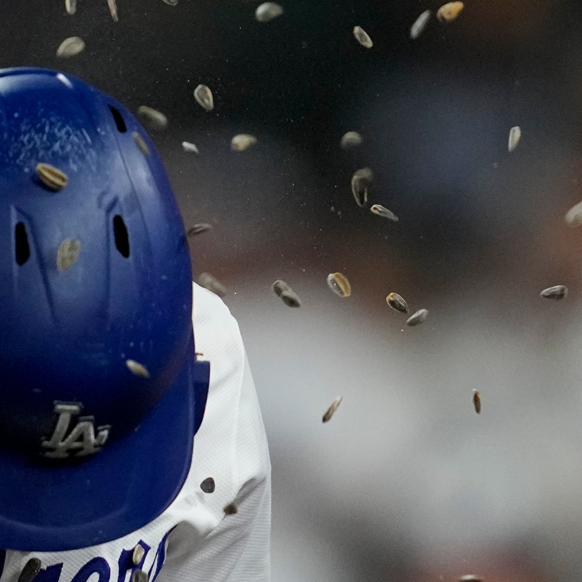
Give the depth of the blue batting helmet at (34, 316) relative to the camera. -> 110.1 centimetres
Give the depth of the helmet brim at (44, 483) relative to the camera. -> 114.1 centimetres
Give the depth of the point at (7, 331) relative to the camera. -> 110.2 centimetres
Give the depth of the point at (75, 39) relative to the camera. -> 155.1 centimetres
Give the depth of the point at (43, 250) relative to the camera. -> 110.6 centimetres
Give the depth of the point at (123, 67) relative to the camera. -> 162.0 centimetres
